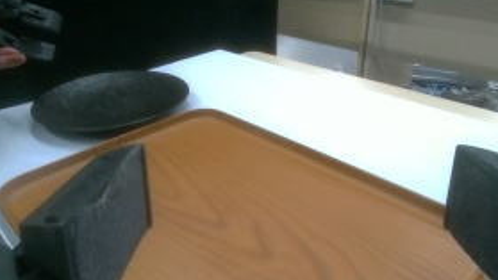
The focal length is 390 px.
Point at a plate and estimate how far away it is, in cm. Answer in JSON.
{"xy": [107, 102], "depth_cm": 54.9}
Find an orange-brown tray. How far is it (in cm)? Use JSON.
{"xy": [297, 257], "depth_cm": 29.2}
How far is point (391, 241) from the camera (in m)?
0.308
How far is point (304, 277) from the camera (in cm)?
27.6
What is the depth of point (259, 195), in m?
0.363
